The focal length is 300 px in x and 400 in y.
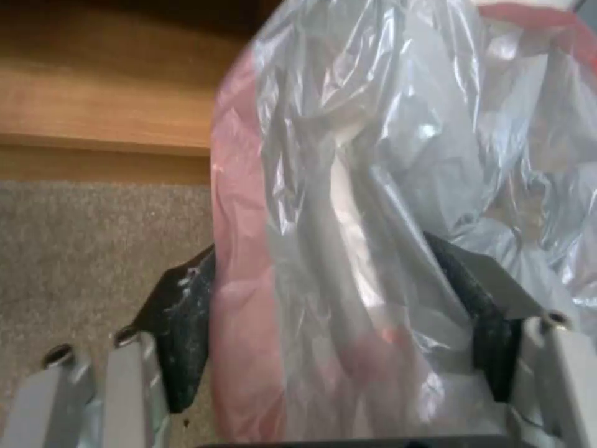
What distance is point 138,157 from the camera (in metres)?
0.368

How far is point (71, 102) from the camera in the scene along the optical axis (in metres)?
0.343

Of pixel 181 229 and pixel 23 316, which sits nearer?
pixel 23 316

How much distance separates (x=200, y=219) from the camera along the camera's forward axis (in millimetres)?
409

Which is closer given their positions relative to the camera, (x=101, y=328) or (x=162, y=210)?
(x=101, y=328)

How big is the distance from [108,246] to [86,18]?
9.52 inches

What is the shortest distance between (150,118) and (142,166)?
4.6 cm

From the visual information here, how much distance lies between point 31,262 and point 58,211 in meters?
0.052

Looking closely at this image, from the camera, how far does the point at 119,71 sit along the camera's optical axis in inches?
15.09

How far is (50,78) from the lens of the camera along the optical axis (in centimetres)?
34.8

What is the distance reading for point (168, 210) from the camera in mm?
399

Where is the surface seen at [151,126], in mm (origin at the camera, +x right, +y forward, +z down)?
(-178, 366, -94)

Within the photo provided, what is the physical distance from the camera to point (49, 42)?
36.8 centimetres

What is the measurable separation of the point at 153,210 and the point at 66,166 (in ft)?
0.331

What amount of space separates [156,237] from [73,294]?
9.6 centimetres

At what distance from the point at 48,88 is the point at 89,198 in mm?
101

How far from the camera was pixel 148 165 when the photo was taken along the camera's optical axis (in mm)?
380

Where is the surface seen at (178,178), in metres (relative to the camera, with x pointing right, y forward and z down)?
(-0.161, 0.409, -0.051)

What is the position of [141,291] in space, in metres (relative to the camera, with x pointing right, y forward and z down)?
(-0.182, 0.350, 0.054)

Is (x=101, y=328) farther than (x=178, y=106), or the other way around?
(x=178, y=106)

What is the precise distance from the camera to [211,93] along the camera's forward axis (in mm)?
418
